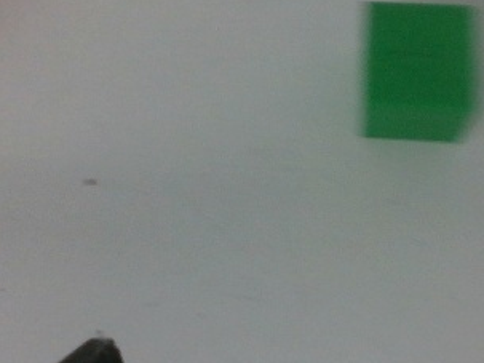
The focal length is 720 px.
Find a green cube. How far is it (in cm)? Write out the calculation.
Pixel: (420, 61)
Edges: (418, 140), (423, 4)
Apparent size = √((423 − 418)² + (140 − 4)²) = 136 px
Real size ≈ 6.5 cm
Distance = focal length × real size / apparent size = 720 × 6.5 / 136 = 34.4 cm
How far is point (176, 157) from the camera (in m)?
0.368
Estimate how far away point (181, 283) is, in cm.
35.6
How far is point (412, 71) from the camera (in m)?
0.325
